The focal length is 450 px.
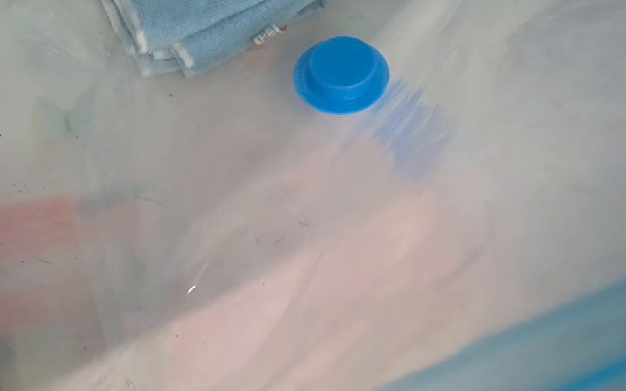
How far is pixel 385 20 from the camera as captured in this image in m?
0.332

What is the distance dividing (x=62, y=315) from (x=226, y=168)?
0.126 m

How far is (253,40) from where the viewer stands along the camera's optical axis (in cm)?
31.4

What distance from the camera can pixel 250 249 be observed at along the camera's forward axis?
0.858 ft

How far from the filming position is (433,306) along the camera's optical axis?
266 mm

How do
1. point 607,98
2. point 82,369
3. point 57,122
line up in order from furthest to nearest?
point 607,98 > point 57,122 > point 82,369

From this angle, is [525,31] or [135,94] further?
[525,31]

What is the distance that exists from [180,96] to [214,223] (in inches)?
3.33

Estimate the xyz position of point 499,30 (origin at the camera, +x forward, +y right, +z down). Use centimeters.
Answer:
(34.1, 11.6, -9.8)

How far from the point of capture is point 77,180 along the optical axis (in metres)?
0.261

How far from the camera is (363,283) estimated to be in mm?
264

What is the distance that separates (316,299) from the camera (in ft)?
0.844

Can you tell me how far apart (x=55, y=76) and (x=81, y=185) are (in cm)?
7.8

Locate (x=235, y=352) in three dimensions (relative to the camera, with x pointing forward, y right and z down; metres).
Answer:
(0.239, -0.044, 0.082)

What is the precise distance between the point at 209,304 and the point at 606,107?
271mm

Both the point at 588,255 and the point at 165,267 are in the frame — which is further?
the point at 588,255

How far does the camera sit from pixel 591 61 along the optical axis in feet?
1.117

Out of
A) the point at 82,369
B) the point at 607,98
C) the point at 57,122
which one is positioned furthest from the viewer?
the point at 607,98

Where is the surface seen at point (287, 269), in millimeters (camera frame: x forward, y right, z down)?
(261, -17, 41)

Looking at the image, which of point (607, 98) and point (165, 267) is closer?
point (165, 267)

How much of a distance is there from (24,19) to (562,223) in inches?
14.36

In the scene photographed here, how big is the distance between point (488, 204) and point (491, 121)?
0.171ft

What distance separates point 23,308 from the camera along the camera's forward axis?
229 millimetres
